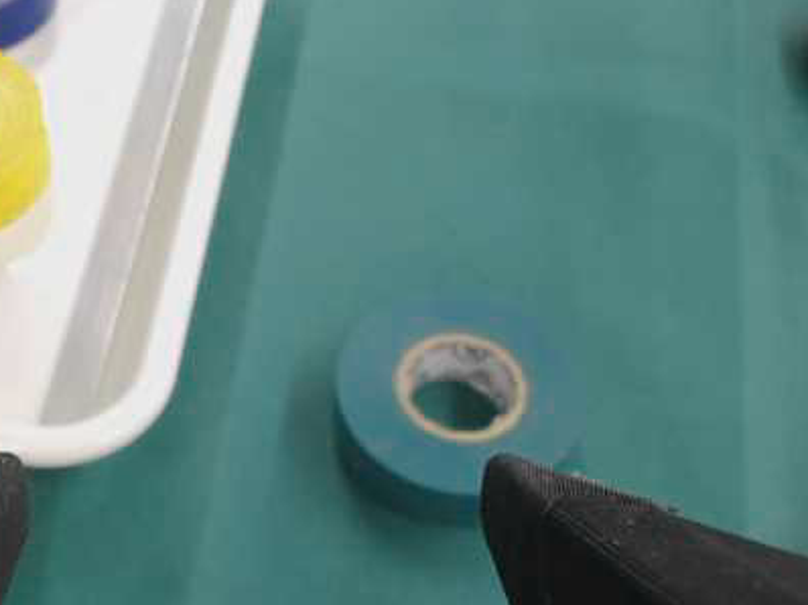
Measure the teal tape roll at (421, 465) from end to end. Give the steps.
Real size ≈ 6.8 cm
Edges: (338, 410), (577, 410)
Size in the image = 577 - 338 = 239 px
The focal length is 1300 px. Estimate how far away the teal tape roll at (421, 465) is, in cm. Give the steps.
Depth = focal length · real size / size in the image = 1300 · 6.8 / 239 = 37.0 cm
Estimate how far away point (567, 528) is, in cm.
13.5
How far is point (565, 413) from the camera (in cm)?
36.9
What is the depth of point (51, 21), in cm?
48.0
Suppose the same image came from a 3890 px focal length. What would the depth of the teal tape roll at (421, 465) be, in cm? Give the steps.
Depth = focal length · real size / size in the image = 3890 · 6.8 / 239 = 110.7 cm
